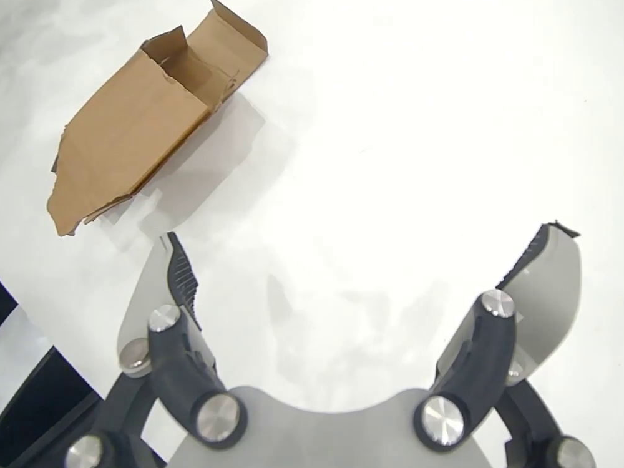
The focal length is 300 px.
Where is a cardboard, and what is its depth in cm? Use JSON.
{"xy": [91, 151], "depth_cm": 20.5}
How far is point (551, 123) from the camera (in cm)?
24.9
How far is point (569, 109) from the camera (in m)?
0.250
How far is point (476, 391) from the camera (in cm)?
6.3
